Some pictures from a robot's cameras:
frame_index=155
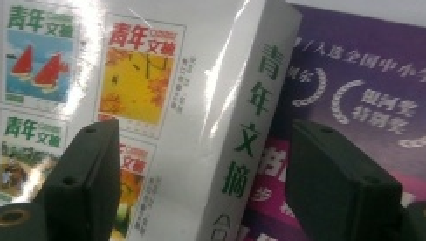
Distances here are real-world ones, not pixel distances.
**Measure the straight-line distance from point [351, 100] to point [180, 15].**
57 mm.

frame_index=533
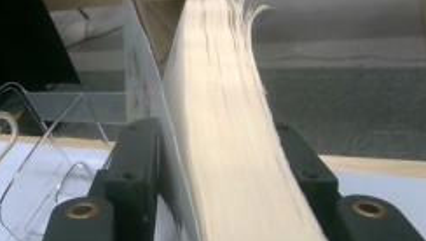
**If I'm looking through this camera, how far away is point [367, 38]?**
1686 mm.

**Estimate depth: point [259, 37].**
1871 mm.

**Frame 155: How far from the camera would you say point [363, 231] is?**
70 mm.

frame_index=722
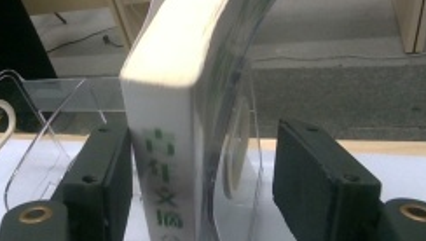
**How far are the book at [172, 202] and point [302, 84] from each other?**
1496 mm.

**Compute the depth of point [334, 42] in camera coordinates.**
1718 mm.

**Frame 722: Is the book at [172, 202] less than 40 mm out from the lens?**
No.

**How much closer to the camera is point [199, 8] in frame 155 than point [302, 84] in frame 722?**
1441 mm.

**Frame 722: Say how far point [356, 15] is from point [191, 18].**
1941 mm.

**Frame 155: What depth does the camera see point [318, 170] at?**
80 mm.

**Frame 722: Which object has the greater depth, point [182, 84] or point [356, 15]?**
Point [356, 15].

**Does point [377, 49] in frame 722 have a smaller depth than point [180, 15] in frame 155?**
No.

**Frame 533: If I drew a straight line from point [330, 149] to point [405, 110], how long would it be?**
298 mm.

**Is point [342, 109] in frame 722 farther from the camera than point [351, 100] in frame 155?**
Yes.

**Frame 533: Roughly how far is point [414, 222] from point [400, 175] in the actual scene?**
54 mm.

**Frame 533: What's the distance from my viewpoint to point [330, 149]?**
1275 mm.

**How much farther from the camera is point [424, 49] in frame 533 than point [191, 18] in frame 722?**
1461 mm.

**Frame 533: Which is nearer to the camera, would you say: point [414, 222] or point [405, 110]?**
Point [414, 222].

